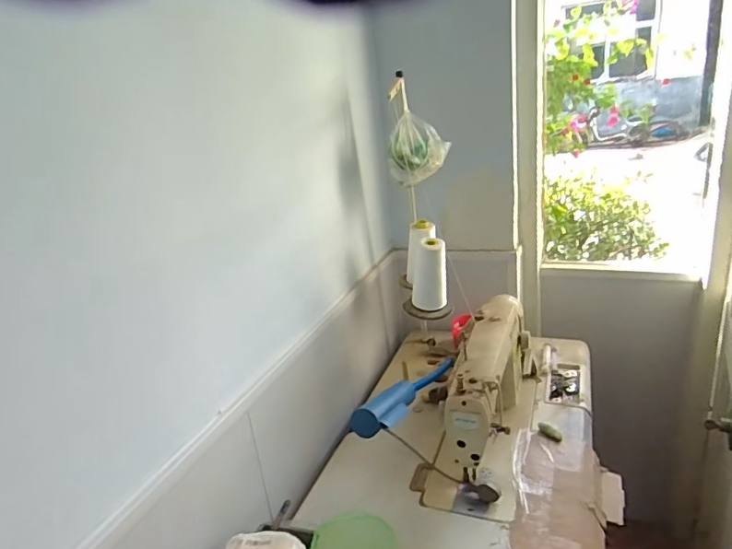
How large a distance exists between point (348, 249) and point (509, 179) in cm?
48.9

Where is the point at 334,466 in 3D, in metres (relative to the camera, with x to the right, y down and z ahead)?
(-0.069, 0.417, 1.124)

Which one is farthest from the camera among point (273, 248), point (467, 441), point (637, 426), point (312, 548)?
point (637, 426)

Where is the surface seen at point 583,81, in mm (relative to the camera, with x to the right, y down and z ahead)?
(852, -758, 2032)

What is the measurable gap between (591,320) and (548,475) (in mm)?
902

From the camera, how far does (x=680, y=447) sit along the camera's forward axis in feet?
5.32

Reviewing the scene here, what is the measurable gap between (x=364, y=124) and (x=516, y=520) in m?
0.98

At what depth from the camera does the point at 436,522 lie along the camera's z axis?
903 mm

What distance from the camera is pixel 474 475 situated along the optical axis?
0.97 m

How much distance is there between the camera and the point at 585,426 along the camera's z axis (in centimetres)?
114.6

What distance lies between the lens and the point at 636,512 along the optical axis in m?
1.78

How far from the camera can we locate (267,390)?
1000mm

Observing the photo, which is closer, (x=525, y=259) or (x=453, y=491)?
(x=453, y=491)

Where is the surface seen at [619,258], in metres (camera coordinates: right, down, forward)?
(1.297, -0.083, 2.655)

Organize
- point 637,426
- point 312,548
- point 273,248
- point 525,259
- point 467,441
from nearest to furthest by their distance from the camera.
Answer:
point 312,548 → point 467,441 → point 273,248 → point 525,259 → point 637,426

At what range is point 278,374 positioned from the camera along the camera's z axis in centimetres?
103.1

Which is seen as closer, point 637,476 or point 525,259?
point 525,259

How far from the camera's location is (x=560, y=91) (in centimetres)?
208.6

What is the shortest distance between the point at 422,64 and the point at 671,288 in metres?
0.94

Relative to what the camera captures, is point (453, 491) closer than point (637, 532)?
Yes

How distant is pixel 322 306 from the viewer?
1188mm

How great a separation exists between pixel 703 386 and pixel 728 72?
86.5 cm

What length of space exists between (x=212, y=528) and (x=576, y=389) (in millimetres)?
878
